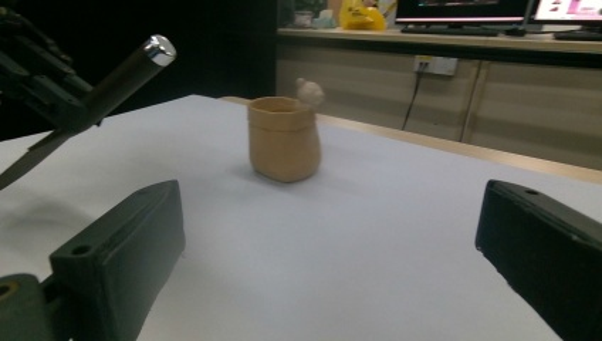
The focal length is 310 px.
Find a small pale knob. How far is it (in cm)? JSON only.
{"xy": [310, 88], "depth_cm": 31.9}
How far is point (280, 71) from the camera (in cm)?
178.5
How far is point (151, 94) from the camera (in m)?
1.108
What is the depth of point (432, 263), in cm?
23.2
